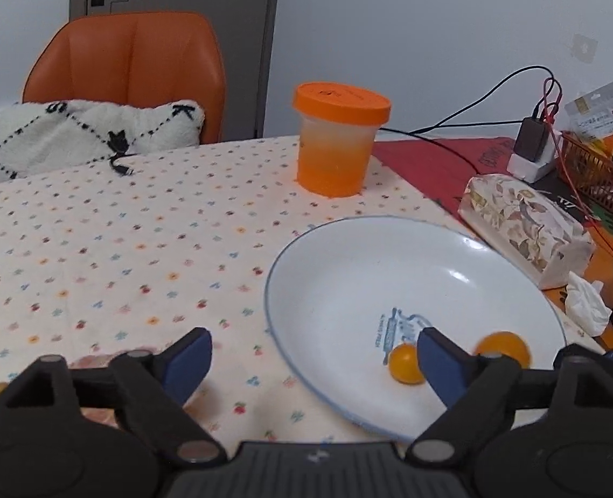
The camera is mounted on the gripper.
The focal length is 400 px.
Of the spot at pixel (350,62) and the spot at pixel (446,177), the camera is farther from the spot at pixel (350,62).
The spot at pixel (598,108) has a depth from the camera of 55.1 centimeters.
From the look of it, the spot at pixel (584,278) is 35.7 centimeters from the camera.
Of the two, the spot at pixel (340,225) and the spot at pixel (278,103), the farther is the spot at pixel (278,103).
From the look of it, the spot at pixel (271,60) is 162.7 centimeters from the camera.
